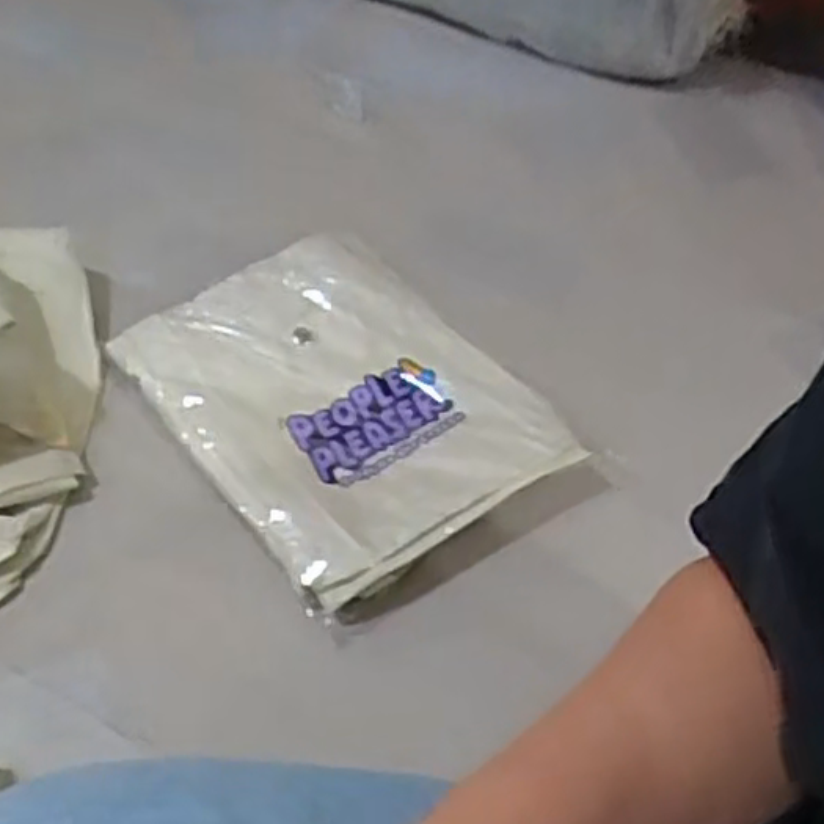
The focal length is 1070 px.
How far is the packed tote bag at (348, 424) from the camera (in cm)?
79.4
